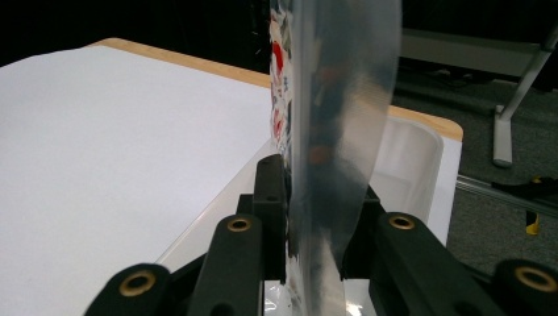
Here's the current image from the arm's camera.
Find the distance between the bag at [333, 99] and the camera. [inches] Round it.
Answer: 2 in
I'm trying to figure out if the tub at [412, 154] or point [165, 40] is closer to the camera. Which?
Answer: the tub at [412, 154]
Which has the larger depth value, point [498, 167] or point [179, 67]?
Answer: point [498, 167]
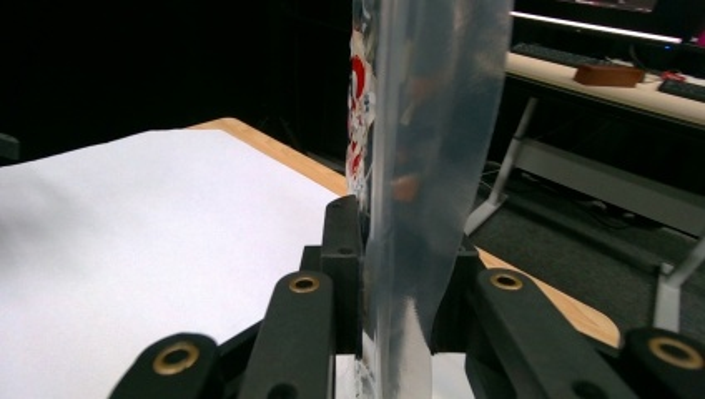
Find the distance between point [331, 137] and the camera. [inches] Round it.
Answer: 71 in
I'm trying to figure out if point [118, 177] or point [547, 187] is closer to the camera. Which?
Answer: point [118, 177]
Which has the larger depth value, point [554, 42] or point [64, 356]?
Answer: point [554, 42]
